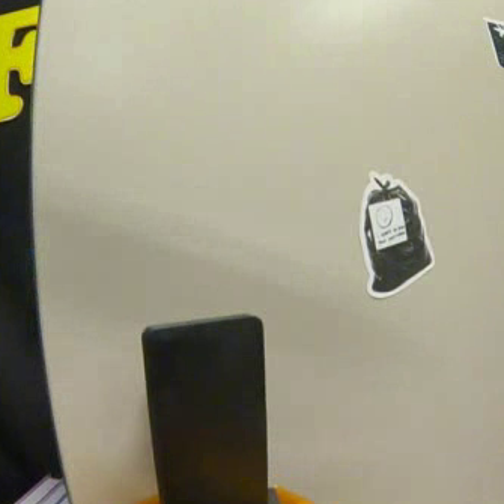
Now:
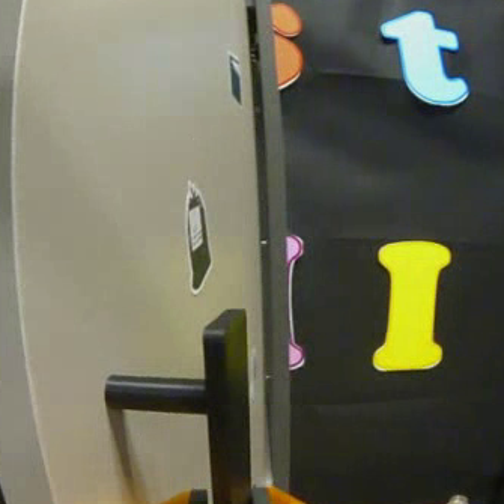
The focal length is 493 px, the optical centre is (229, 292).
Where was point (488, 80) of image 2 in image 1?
out of view
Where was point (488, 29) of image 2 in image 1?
out of view
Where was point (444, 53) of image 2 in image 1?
out of view
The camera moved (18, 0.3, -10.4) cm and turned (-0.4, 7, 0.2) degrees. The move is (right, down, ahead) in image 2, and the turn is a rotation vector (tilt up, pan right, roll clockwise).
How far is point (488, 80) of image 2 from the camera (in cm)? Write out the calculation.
Same point in image 1: out of view, so can't triangulate
Depth ≈ 85.5 cm
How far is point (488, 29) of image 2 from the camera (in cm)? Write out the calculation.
Same point in image 1: out of view, so can't triangulate
Depth ≈ 83.3 cm
